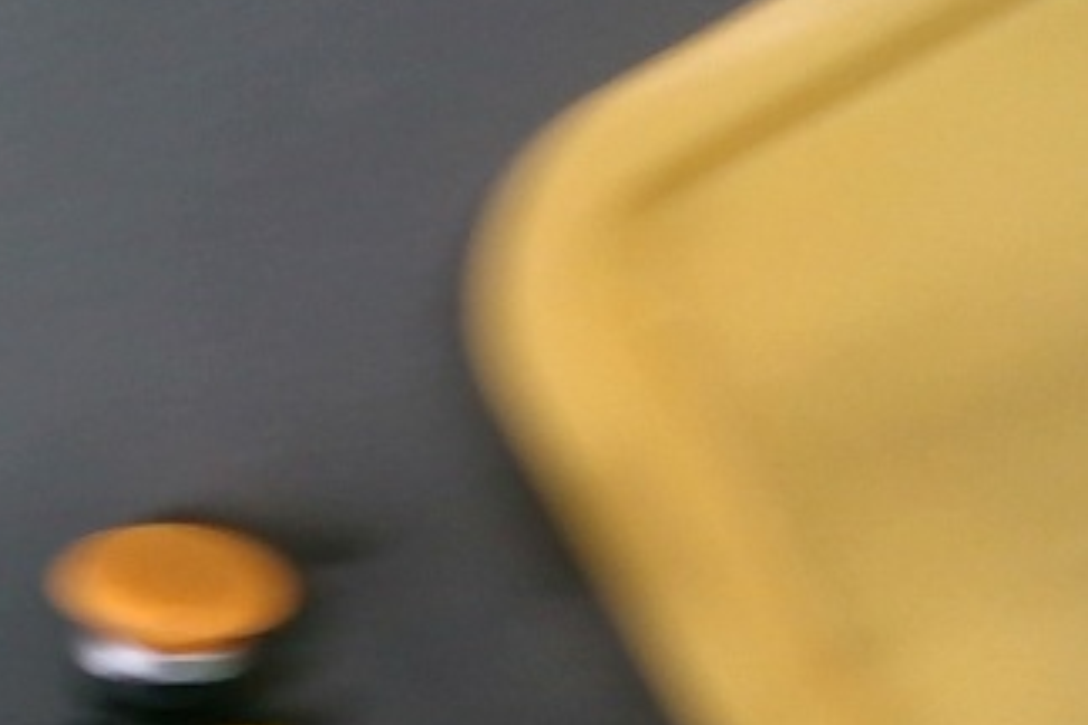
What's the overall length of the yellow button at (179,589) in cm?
5.1 centimetres.

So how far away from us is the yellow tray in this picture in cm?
23.3 centimetres.

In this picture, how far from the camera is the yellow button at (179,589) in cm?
23.6 centimetres.

